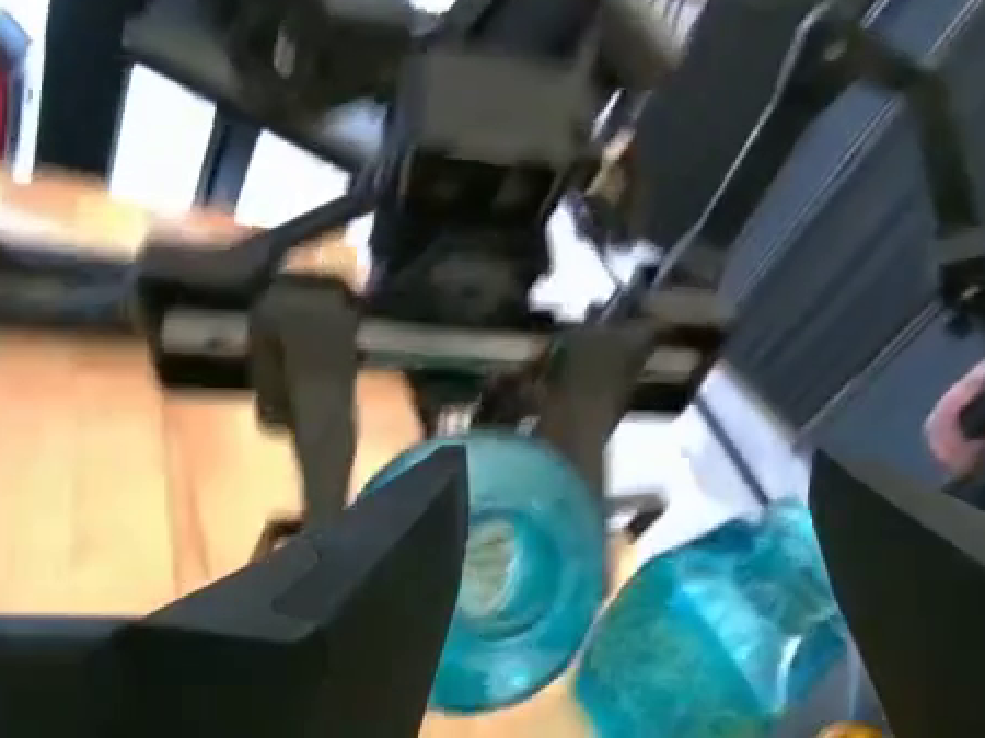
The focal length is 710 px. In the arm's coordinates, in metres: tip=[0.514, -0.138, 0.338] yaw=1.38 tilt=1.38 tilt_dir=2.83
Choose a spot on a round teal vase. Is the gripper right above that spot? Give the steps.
Round teal vase: at (504, 559)
Spot straight below the gripper: (450, 701)
Gap right in the picture ≈ 0.001 m
Gap up in the picture ≈ 0.025 m
Picture right, in the arm's axes = (cos(yaw), sin(yaw)) = (cos(1.38), sin(1.38)) = (0.190, 0.982)
Picture up, in the arm's axes = (-sin(yaw), cos(yaw)) = (-0.982, 0.190)
Move = gap right · picture right + gap up · picture up = 0.001 · (0.190, 0.982) + 0.025 · (-0.982, 0.190) = (-0.024, 0.006) m
New position = tip + move = (0.514, -0.138) + (-0.024, 0.006) = (0.490, -0.132) m
Distance to move = √((-0.024)² + 0.006²) = 0.025 m
Lined up (within 0.02 m)? 0.025 ≥ 0.02, so no
